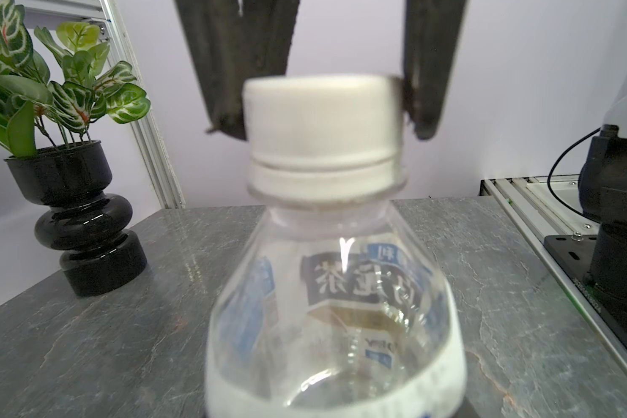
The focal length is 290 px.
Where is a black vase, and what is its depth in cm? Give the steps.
Position in the image: (64, 178)
Endpoints: (54, 148), (111, 290)
Span in pixels = √((111 - 54)² + (290 - 148)²) = 153 px
Actual span ≈ 17.9 cm
Depth = focal length · actual span / span in pixels = 290 · 17.9 / 153 = 33.9 cm
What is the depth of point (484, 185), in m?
0.562
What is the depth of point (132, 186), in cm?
61.4
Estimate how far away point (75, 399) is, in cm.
24.5
